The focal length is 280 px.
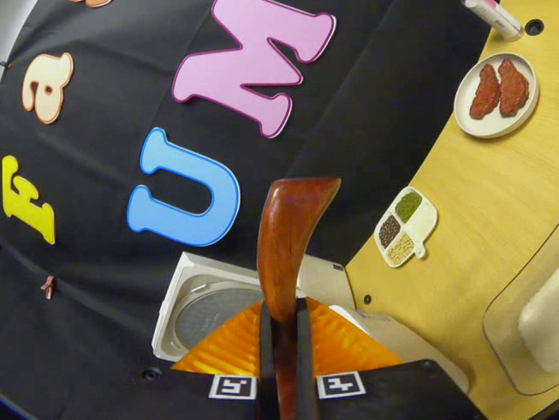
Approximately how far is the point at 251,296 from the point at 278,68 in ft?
1.722

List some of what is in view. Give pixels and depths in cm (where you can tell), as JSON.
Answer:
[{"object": "wooden spoon", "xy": [288, 241], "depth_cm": 10.8}, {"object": "small bottle", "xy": [486, 9]}]

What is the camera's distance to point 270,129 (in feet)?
2.007

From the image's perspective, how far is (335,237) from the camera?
2.497 ft

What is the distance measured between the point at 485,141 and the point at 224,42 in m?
0.597

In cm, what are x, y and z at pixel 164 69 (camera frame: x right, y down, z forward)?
(-27.8, -37.2, 53.1)

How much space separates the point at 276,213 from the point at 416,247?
0.466 m

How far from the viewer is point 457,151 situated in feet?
1.485

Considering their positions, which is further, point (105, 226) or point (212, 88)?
point (105, 226)

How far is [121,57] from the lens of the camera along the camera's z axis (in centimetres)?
50.4

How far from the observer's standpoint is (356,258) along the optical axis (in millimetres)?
706

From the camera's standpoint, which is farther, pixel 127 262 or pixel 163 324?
pixel 127 262

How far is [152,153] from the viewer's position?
2.097ft

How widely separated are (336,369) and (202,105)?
0.638m

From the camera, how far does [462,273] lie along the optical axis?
0.356m

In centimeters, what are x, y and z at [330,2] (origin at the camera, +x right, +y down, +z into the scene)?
(11.7, -52.9, 44.4)

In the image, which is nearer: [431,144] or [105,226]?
[431,144]

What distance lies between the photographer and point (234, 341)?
102 mm
